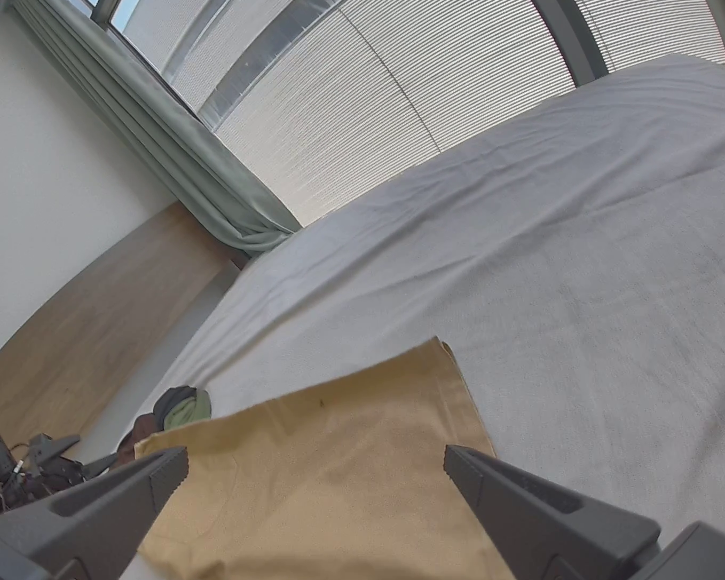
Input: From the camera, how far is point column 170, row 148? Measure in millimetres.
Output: 943 mm
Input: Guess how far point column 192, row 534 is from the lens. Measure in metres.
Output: 0.178 m
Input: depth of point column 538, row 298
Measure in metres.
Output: 0.246 m
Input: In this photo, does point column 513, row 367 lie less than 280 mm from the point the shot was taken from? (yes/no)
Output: yes
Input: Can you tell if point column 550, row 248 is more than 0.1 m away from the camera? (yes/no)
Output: yes
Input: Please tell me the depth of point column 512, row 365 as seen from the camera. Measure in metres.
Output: 0.212 m
